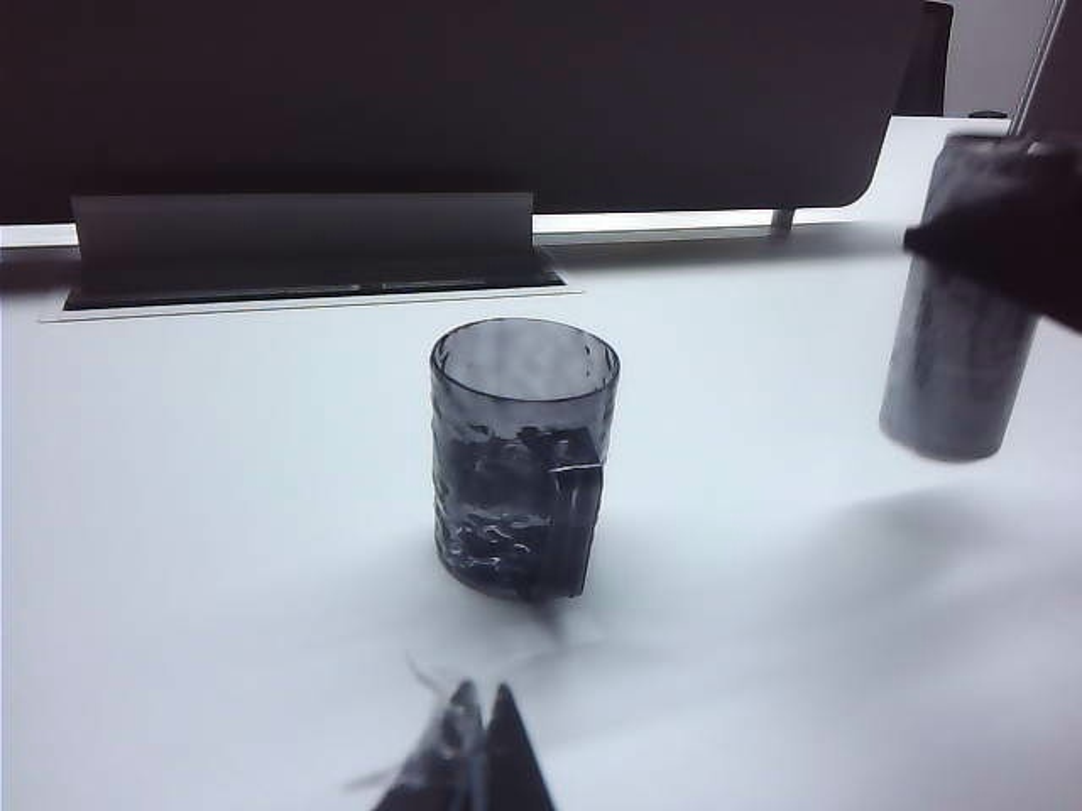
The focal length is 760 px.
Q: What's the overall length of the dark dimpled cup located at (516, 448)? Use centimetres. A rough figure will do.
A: about 12 cm
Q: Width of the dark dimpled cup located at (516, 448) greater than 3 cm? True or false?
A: true
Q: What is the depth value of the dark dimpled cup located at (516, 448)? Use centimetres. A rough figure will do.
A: about 29 cm
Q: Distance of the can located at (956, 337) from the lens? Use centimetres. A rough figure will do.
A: about 34 cm
